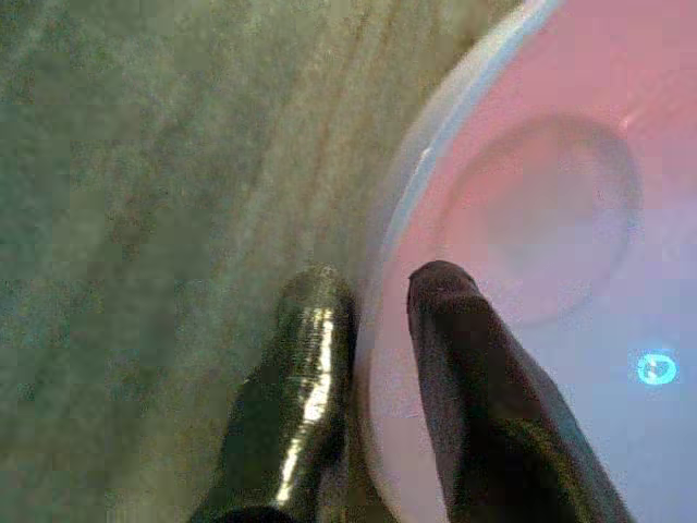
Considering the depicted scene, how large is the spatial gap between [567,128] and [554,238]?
0.119 ft

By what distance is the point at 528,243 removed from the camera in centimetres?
14.3

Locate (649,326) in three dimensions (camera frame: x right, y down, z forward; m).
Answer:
(0.112, 0.026, 0.162)

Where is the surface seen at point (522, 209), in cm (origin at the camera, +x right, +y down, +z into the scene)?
(5.5, -1.4, 13.7)

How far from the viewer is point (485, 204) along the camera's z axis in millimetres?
130

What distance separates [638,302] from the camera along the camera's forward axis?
161 millimetres

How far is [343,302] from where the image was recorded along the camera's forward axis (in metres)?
0.09

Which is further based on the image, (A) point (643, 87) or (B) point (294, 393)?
(A) point (643, 87)

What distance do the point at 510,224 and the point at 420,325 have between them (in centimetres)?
7.2

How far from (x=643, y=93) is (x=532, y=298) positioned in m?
0.07

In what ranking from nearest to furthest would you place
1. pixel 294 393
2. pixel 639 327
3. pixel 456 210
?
pixel 294 393
pixel 456 210
pixel 639 327

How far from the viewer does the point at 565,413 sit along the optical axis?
61mm

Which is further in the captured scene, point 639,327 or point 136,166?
point 639,327

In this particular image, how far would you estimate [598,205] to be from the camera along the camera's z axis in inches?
5.77

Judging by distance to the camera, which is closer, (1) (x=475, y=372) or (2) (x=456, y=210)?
(1) (x=475, y=372)

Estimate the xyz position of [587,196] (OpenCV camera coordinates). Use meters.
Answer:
(0.079, -0.019, 0.144)

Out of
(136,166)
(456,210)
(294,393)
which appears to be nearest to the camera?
(294,393)

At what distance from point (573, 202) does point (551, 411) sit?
0.10 meters

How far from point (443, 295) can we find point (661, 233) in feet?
0.39

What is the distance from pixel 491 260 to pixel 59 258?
0.11m

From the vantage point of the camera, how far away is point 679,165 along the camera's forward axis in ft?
0.46

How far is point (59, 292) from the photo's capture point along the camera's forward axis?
0.08 meters

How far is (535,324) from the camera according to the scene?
5.95 inches
